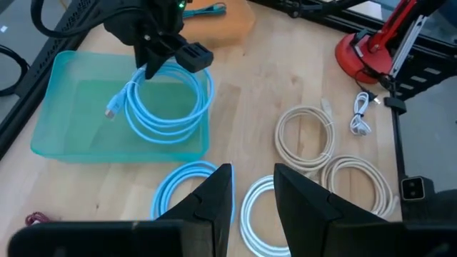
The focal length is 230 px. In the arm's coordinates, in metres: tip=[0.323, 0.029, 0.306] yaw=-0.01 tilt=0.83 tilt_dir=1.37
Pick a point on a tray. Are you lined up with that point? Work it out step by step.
Tray: at (64, 153)
Going straight down, the gripper lands at: (199, 225)
Offset right in the picture ≈ -0.233 m
Offset up in the picture ≈ 0.108 m
Picture right, in the arm's axes = (cos(yaw), sin(yaw)) = (cos(-0.01), sin(-0.01)) = (1.000, -0.010)
Picture up, in the arm's axes = (-sin(yaw), cos(yaw)) = (0.010, 1.000)
Move = offset right × picture right + offset up × picture up = -0.233 × (1.000, -0.010) + 0.108 × (0.010, 1.000) = (-0.232, 0.110) m
Goal = tip + move = (0.323, 0.029) + (-0.232, 0.110) = (0.091, 0.139) m
Distance to move = √((-0.232)² + 0.110²) = 0.257 m
Lined up (within 0.02 m)? 0.257 ≥ 0.02, so no
